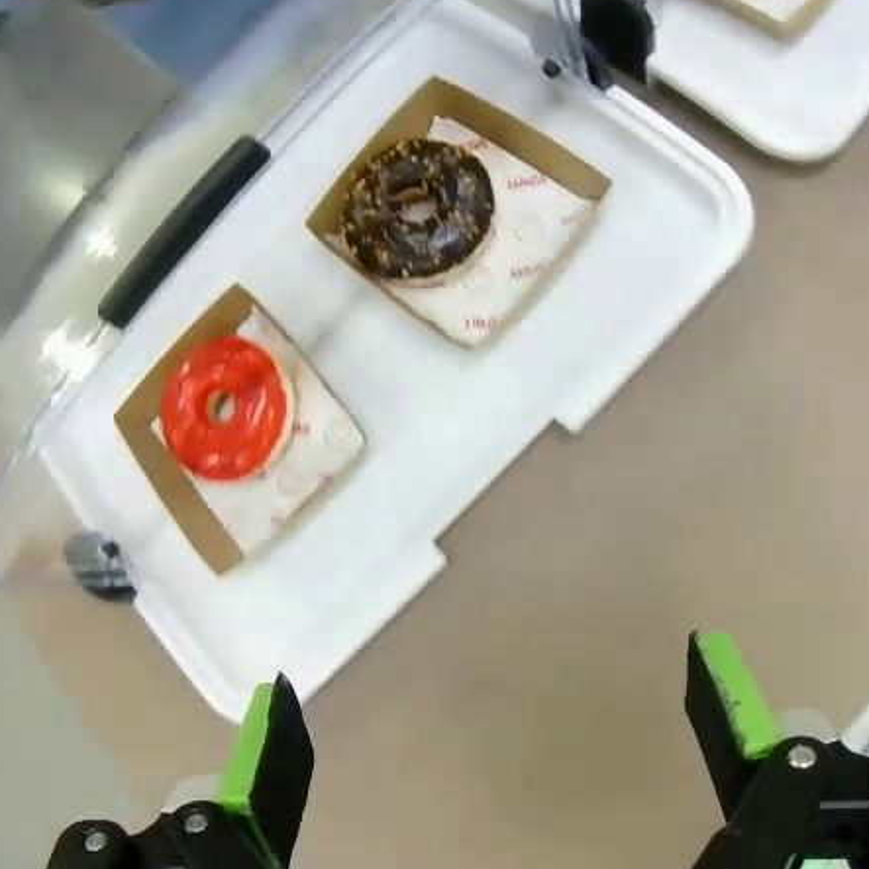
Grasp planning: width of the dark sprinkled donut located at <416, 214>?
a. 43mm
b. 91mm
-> b
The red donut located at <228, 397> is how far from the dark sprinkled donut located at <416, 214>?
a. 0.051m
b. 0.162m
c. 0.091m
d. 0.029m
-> b
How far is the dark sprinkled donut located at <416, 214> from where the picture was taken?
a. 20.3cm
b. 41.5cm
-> b
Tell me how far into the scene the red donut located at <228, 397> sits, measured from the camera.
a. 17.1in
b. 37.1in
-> a
